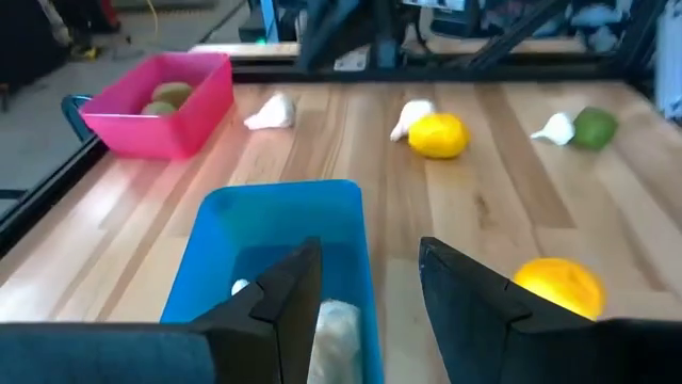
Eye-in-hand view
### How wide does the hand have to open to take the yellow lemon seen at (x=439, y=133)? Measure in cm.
~6.7 cm.

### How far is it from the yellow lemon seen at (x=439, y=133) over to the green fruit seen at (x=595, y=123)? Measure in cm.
~17.6 cm.

